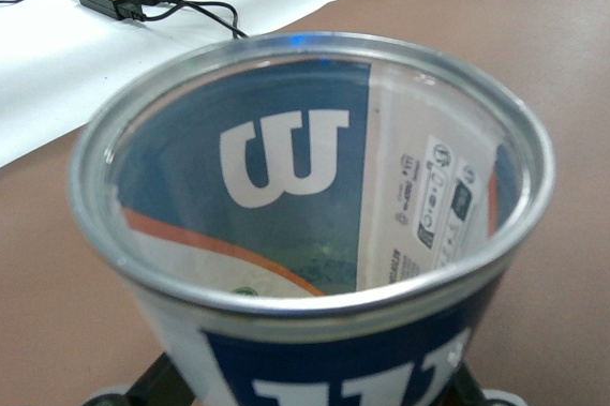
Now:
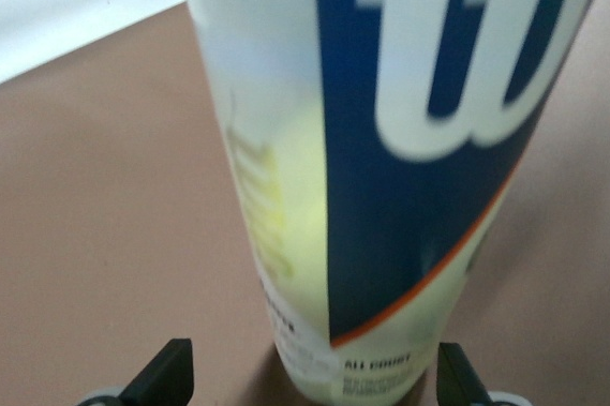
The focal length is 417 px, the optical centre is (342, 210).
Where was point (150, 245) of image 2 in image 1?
[131, 346]
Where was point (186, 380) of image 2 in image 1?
on the gripper
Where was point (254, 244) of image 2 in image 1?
out of view
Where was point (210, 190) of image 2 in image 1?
hidden
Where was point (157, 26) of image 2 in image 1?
hidden
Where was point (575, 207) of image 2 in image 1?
[538, 301]
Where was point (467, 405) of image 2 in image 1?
on the gripper
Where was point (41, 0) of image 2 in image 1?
[41, 77]
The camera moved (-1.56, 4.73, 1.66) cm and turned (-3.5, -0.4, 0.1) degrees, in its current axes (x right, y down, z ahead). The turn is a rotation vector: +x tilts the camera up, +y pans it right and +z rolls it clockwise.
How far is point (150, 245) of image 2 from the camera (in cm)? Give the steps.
Match in image 1: (131, 346)
Lens distortion: small
Without the rotation = (131, 346) rotated by (3.5, 0.4, -0.1) degrees = (139, 318)
Shift in y = 318 − 245 = 73 px
Pixels from centre = 318 − 210 = 108 px
Depth = (focal length × move down − pixels from centre × move ahead) / shift = (417 × 4.73 − 108 × 1.66) / 73 = (1972.41 − 179.28) / 73 = 1793.13 / 73 = 24.6 cm
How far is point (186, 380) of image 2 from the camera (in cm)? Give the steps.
Match in image 1: it moves with the camera, so can't triangulate
Depth by eye ≈ 14.4 cm
